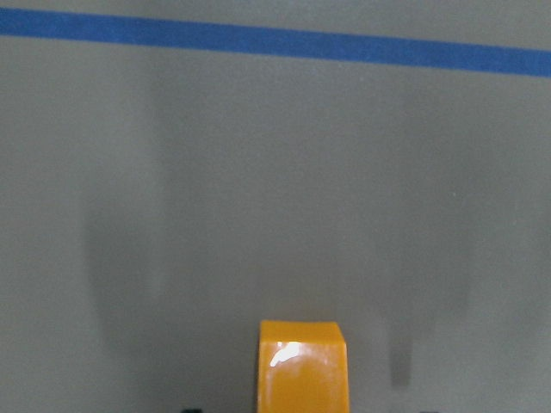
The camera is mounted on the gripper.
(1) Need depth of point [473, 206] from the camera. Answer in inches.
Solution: 6.3 in or so.
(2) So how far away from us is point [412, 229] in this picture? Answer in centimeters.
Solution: The camera is 16.0 cm from point [412, 229].
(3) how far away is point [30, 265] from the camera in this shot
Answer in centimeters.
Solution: 15.7 cm.
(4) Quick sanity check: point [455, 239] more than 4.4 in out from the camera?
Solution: Yes.
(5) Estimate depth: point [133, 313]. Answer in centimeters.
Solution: The depth is 16.0 cm.
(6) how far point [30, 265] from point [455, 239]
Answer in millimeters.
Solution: Roughly 170 mm.
